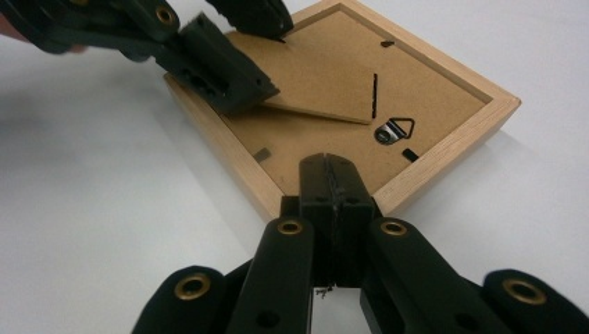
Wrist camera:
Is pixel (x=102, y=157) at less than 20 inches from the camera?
yes
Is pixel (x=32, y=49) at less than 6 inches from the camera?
no
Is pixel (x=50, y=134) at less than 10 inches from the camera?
yes
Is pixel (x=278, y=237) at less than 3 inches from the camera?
yes
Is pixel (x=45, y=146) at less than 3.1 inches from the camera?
no
